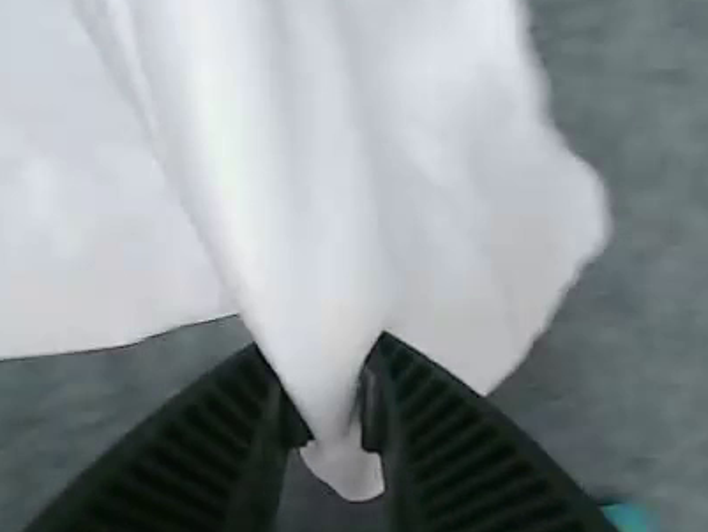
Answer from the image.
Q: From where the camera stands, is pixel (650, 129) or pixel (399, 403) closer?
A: Pixel (399, 403) is the nearer one.
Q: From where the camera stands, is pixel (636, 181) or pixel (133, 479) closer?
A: Pixel (133, 479) is the nearer one.
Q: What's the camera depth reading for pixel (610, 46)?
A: Estimated at 27.3 centimeters.
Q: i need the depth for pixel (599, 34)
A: Looks like 27.0 centimeters.
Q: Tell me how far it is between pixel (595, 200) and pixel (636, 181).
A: I get 2.0 centimeters.
